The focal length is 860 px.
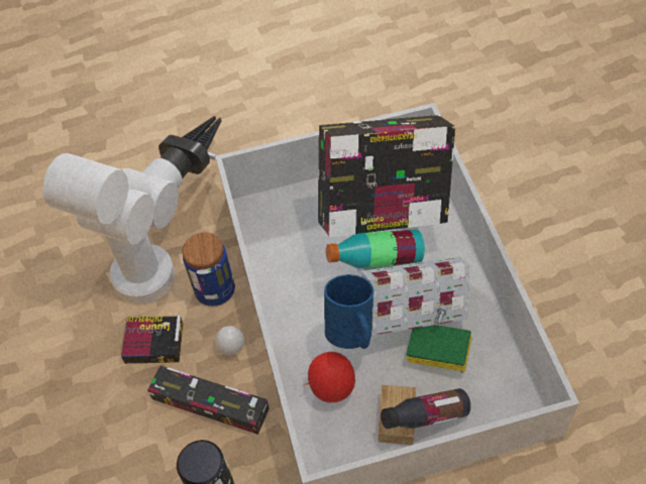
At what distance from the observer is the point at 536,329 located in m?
1.271

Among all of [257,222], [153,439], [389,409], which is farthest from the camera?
[257,222]

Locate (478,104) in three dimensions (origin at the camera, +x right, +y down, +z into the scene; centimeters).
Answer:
(30.6, -27.0, 168.3)

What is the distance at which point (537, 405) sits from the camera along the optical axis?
1.322 m

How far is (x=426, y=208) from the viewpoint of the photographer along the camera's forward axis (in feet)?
4.513

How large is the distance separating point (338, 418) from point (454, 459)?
0.624 ft

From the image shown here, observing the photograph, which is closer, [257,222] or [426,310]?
[426,310]

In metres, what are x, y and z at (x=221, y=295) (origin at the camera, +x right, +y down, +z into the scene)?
(-0.169, 0.090, 1.432)

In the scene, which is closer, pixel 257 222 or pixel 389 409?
pixel 389 409

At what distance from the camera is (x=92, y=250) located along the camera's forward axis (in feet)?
5.040

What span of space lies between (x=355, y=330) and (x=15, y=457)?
1.852 feet

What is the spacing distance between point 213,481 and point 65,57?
3.440 ft

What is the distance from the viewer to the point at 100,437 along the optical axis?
4.382 feet

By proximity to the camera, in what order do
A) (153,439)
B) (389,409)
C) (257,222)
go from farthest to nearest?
(257,222), (153,439), (389,409)

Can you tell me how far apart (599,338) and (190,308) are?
0.676m

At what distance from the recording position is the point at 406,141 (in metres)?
1.315

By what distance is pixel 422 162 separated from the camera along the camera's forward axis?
1339 millimetres

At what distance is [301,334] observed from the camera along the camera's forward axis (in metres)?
1.415

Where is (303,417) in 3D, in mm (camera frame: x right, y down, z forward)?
(-31, 273, 1332)

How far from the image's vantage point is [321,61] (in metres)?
1.774

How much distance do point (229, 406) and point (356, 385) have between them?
0.203m

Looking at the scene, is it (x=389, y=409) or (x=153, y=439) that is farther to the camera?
(x=153, y=439)

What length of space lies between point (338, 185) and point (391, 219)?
0.369 feet
